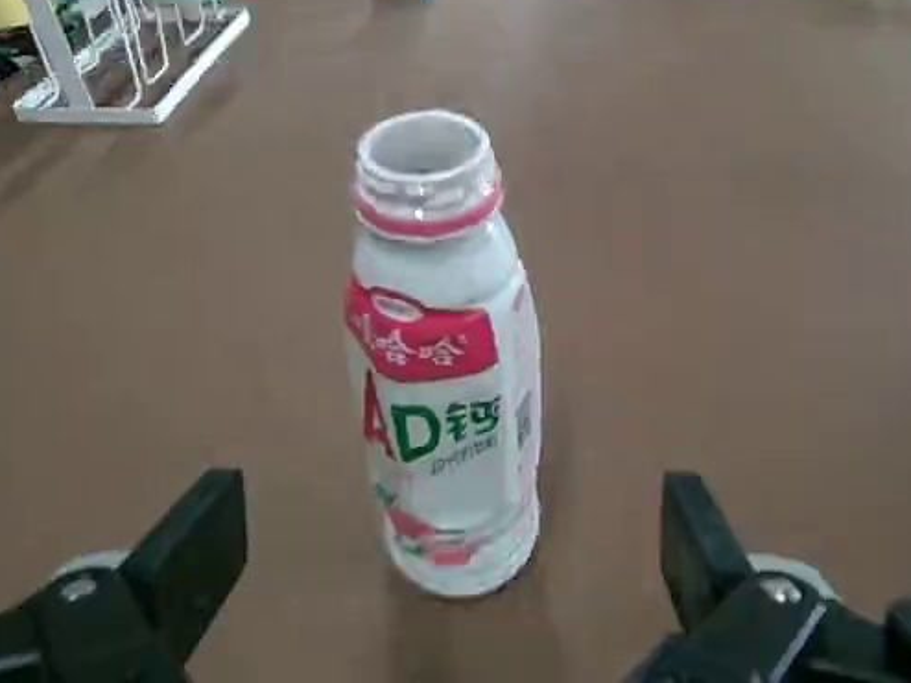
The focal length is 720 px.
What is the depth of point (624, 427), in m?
0.355
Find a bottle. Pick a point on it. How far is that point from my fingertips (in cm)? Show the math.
Where the fingertips would meet: at (459, 482), depth: about 15.6 cm
Bottle: at (443, 331), depth: about 19.9 cm
Ahead = object depth - fingertip depth = 19.9 - 15.6 = 4.3 cm
Right of the fingertips: about -0.7 cm
Down from the fingertips: about -2.8 cm
Distance = sqrt(ahead^2 + right^2 + down^2) = sqrt(4.3^2 + (-0.7)^2 + (-2.8)^2) = 5.2 cm
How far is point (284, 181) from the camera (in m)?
0.534
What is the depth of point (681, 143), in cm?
56.2
